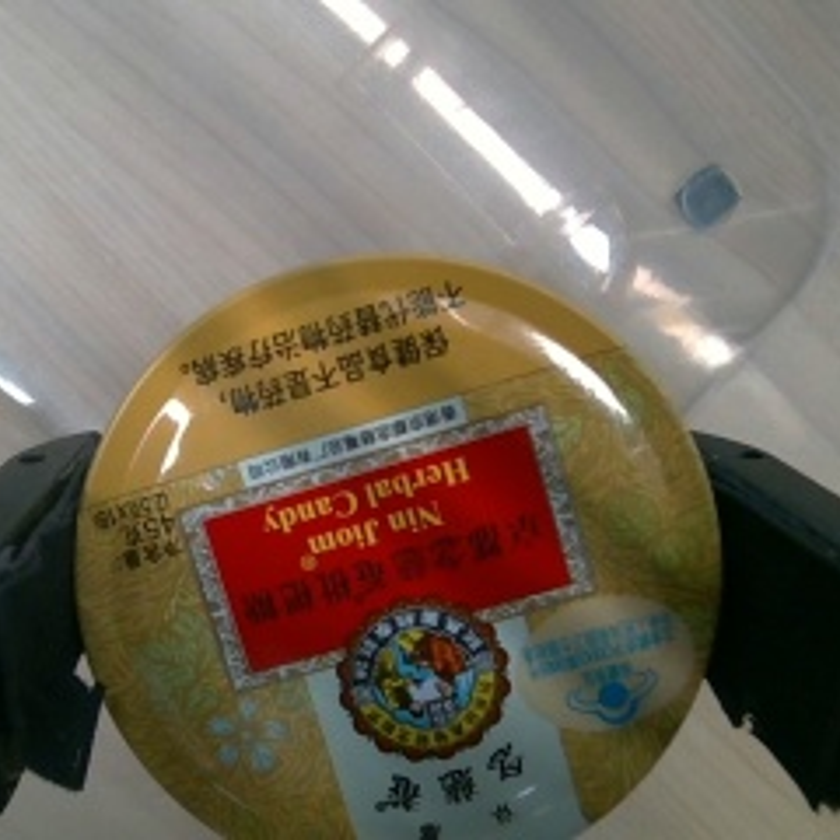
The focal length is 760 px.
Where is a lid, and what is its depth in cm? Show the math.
Location: (400, 519)
Edge pixels: (78, 546), (715, 546)
Apparent span = 715 − 78 = 637 px
Real span ≈ 6.4 cm
Distance from the camera = focal length × real span ÷ apparent span = 760 × 6.4 ÷ 637 = 7.6 cm
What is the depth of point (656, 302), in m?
0.151
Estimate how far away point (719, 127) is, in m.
0.149
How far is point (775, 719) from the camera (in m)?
0.074
